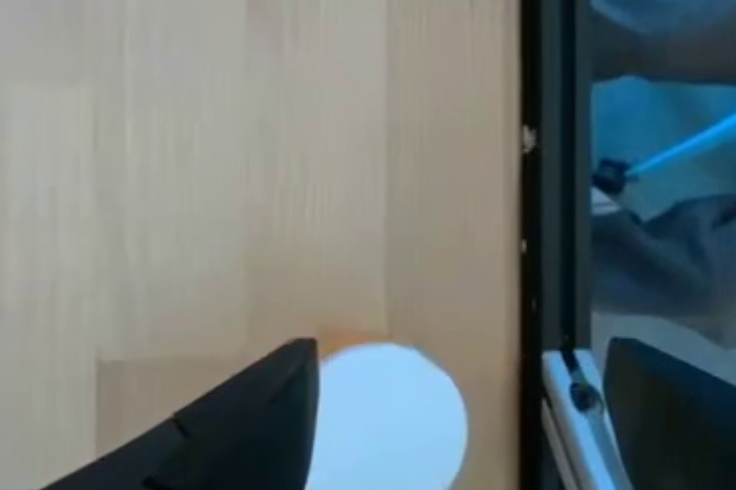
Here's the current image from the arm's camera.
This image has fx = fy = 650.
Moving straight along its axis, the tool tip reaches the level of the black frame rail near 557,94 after 15 cm.
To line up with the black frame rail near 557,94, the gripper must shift right.
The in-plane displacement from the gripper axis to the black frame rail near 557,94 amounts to 5 cm to the right and 3 cm up.
